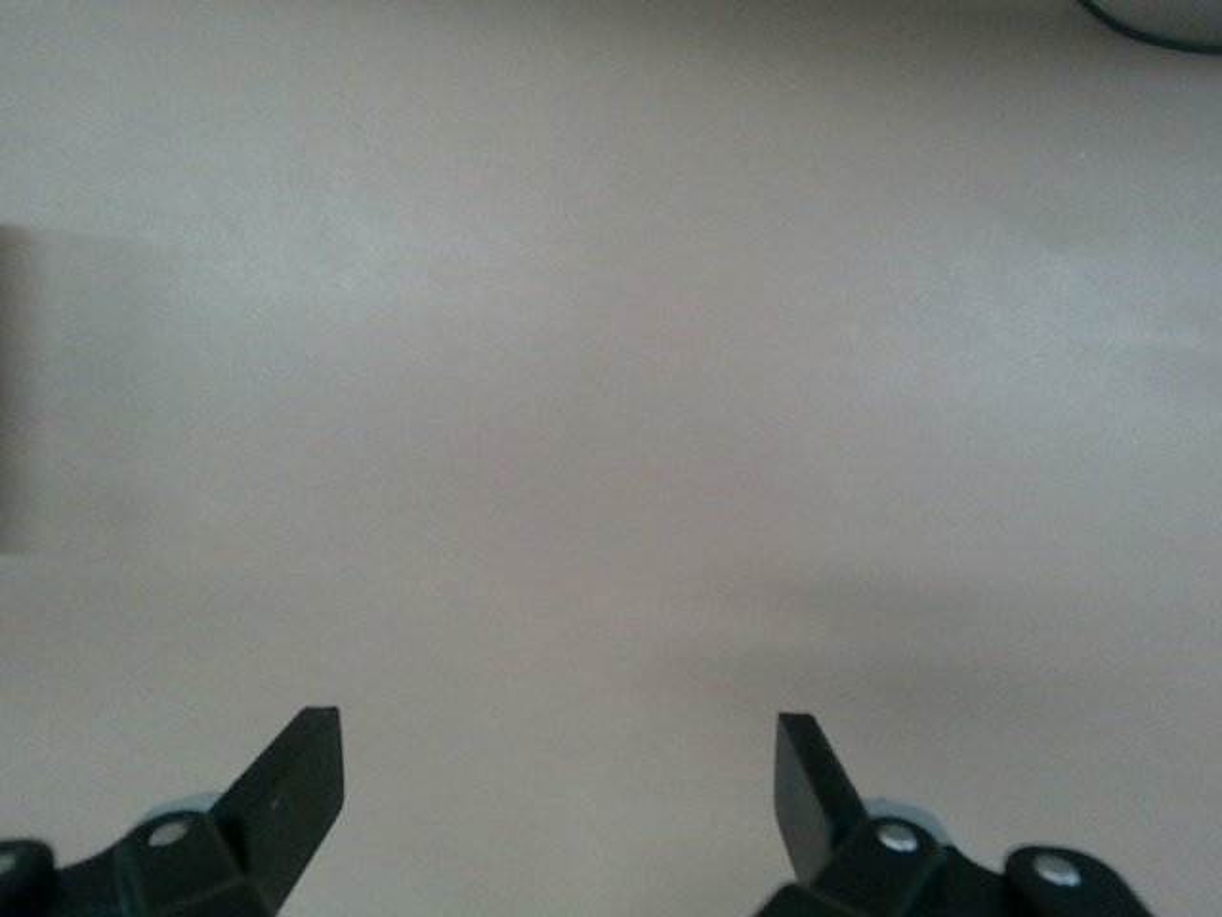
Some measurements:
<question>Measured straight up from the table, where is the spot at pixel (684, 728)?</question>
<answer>0.0 centimetres.</answer>
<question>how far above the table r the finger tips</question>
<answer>42.2 centimetres.</answer>
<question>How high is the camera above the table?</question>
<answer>57.8 centimetres.</answer>
